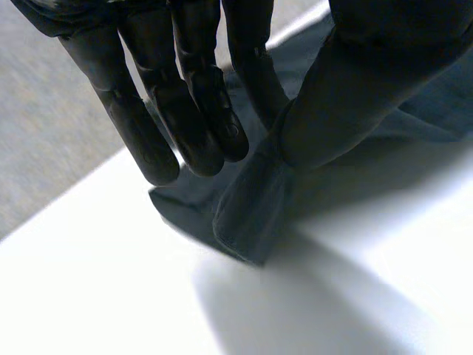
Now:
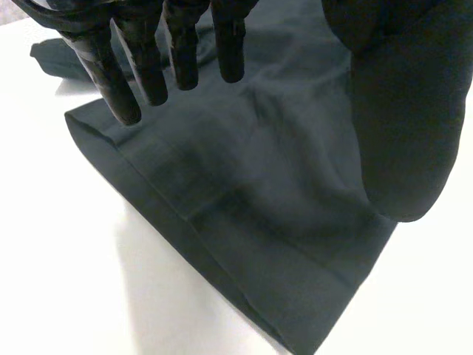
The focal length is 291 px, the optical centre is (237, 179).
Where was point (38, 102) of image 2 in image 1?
[138, 236]
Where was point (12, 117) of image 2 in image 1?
[118, 259]
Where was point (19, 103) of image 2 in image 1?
[121, 242]
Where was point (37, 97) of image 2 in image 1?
[136, 230]
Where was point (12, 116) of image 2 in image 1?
[118, 258]
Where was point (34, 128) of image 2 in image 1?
[141, 267]
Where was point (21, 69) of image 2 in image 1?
[117, 206]
